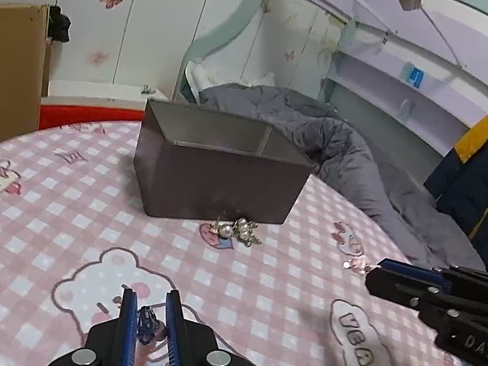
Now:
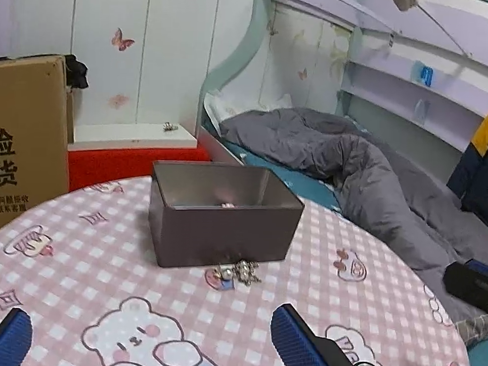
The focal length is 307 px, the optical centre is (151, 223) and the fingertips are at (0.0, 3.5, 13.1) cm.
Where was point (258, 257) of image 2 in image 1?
[256, 217]
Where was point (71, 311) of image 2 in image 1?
[39, 261]
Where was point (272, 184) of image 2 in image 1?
[274, 141]
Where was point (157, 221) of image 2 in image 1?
[147, 165]
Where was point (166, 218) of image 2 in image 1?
[163, 157]
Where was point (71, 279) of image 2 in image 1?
[41, 222]
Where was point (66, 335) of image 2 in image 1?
[32, 290]
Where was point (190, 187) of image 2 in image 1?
[189, 128]
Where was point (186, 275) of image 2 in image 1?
[179, 228]
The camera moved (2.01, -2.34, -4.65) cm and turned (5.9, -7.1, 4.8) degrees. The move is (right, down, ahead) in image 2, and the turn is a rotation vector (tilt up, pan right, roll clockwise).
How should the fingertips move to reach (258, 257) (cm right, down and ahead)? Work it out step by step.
In image 1: (256, 217)
Lens distortion: small
With the camera's turn undone = (256, 217) rotated by (-5.9, 7.1, -4.8) degrees = (301, 238)
Parallax in x = 301 - 258 = 43 px
Pixels from centre = 301 - 151 = 150 px
Depth = (focal length · move right - pixels from centre · move ahead) / parallax = (307 · 2.01 - 150 · (-4.65)) / 43 = (617.07 - (-697.5)) / 43 = 1314.57 / 43 = 30.6 cm
Right of the camera ≈ 11.2 cm
Down from the camera ≈ 3.5 cm
Offset = (right, down, depth) - fingertips = (11.2, 3.5, 30.6) - (0.0, 3.5, 13.1) = (11.2, 0.0, 17.5) cm
Is that point where the fingertips would close? no
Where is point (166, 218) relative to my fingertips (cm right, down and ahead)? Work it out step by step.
In image 1: (163, 157)
Lens distortion: small
With the camera's turn undone = (163, 157) rotated by (-5.9, 7.1, -4.8) degrees = (197, 187)
Parallax in x = 197 - 166 = 31 px
Pixels from centre = 197 - 151 = 46 px
Depth = (focal length · move right - pixels from centre · move ahead) / parallax = (307 · 2.01 - 46 · (-4.65)) / 31 = (617.07 - (-213.9)) / 31 = 830.97 / 31 = 26.8 cm
Right of the camera = (x - centre x) · depth / focal length = (166 - 151) · 26.8 / 307 = 1.3 cm
Down from the camera = (y - centre y) · depth / focal length = (218 - 223) · 26.8 / 307 = -0.4 cm
Offset = (right, down, depth) - fingertips = (1.3, -0.4, 26.8) - (0.0, 3.5, 13.1) = (1.3, -3.9, 13.7) cm
Is that point where the fingertips would close? no
